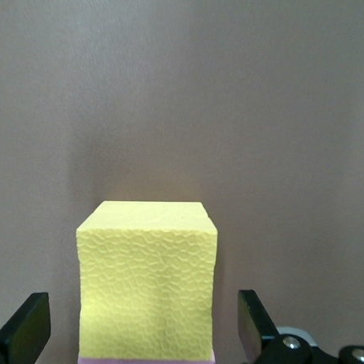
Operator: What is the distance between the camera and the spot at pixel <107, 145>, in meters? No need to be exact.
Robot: I'd say 0.19 meters.
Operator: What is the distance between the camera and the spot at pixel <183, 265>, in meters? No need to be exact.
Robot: I'd say 0.13 meters.
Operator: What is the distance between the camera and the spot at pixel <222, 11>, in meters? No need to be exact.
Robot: I'd say 0.18 meters.
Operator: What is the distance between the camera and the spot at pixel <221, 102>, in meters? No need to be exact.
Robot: I'd say 0.19 meters.
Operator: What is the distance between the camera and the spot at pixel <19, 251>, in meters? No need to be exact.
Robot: I'd say 0.19 meters.
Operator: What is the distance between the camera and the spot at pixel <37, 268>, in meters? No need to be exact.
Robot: I'd say 0.19 meters.
